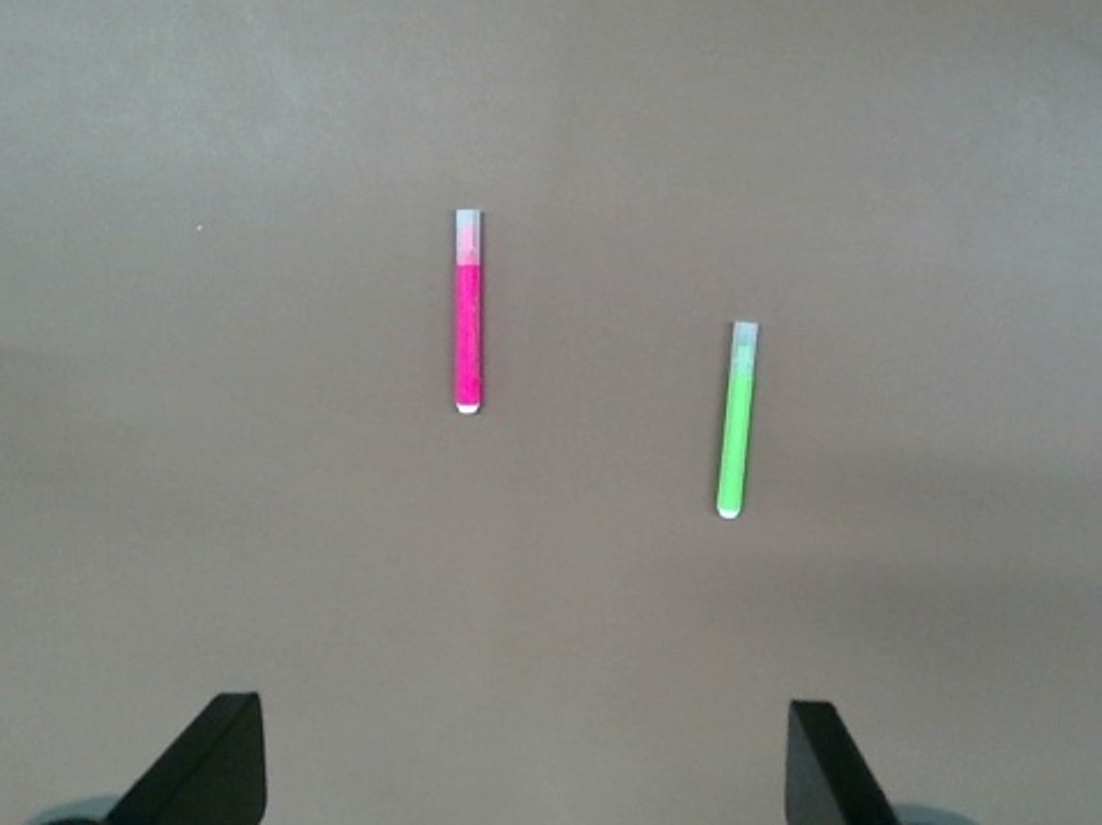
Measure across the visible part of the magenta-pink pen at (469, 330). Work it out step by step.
Physical size ≈ 13.3 cm
Edges: (469, 210), (469, 413)
Size in pixels = 413 - 210 = 203 px
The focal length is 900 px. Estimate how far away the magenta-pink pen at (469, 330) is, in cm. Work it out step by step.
Distance from the camera = focal length * physical size / size in pixels = 900 * 13.3 / 203 = 59.0 cm
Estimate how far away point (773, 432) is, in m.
0.603
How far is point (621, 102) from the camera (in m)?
0.567
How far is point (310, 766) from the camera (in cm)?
64.8
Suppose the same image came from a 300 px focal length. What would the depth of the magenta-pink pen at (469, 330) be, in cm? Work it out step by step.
Distance from the camera = focal length * physical size / size in pixels = 300 * 13.3 / 203 = 19.7 cm
